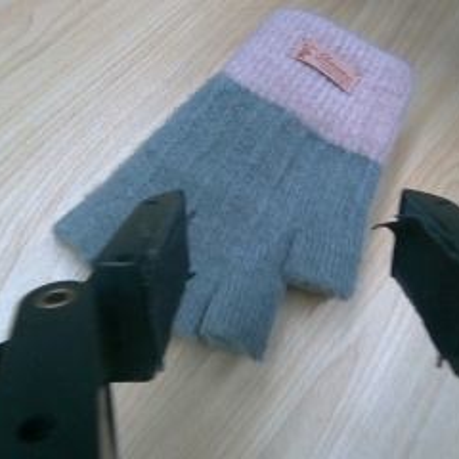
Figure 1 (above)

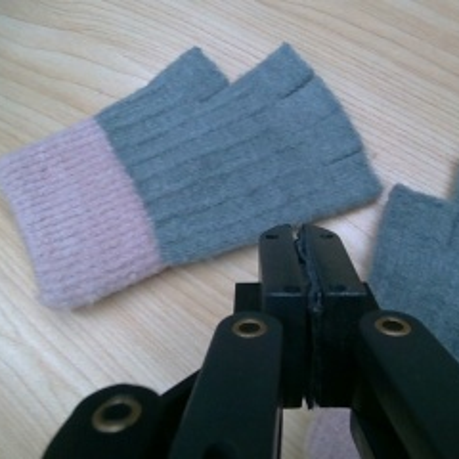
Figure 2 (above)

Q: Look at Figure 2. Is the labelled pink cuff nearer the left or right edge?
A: left
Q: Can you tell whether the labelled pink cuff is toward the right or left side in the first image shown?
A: right
